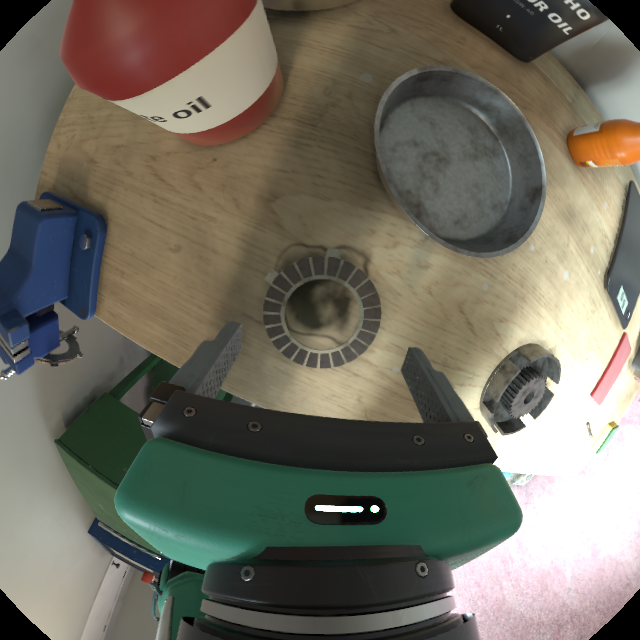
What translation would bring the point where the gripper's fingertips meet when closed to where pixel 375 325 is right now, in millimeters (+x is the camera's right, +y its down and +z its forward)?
(46, -14, 56)

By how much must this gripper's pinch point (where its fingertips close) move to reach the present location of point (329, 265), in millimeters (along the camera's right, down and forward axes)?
(4, -63, 38)

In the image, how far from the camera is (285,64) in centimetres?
13.9

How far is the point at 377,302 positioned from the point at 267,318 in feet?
0.317

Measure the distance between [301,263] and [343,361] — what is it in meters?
0.097

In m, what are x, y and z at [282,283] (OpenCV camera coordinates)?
(-0.031, -0.030, 0.207)

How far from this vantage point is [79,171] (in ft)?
0.524

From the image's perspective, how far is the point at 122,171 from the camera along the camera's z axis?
0.551 feet

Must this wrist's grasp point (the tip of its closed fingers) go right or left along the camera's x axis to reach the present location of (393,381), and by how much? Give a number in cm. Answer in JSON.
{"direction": "right", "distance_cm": 7.1}

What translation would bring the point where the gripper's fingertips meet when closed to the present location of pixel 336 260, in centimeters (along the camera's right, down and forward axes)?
(1.0, -6.7, 3.7)

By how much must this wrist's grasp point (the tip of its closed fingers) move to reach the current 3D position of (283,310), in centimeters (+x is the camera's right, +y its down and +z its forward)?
(-3.5, -2.7, 5.3)

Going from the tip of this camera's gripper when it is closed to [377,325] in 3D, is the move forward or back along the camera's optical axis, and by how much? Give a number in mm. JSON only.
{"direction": "forward", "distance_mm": 56}

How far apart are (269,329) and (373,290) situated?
9.7 centimetres

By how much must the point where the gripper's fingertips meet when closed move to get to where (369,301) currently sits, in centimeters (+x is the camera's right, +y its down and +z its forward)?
(3.9, -3.5, 4.8)

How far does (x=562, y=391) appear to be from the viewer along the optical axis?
26.1 centimetres

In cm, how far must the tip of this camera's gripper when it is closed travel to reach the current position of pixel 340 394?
10.5

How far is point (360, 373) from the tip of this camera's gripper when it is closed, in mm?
91

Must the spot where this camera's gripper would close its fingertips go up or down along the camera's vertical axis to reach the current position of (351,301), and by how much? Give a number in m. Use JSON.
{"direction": "up", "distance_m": 0.035}

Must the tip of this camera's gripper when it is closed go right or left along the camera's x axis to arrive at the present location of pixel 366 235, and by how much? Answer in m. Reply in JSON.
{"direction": "right", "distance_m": 0.035}

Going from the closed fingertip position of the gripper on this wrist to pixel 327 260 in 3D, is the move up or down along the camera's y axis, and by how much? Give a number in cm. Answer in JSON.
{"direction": "up", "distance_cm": 6.7}
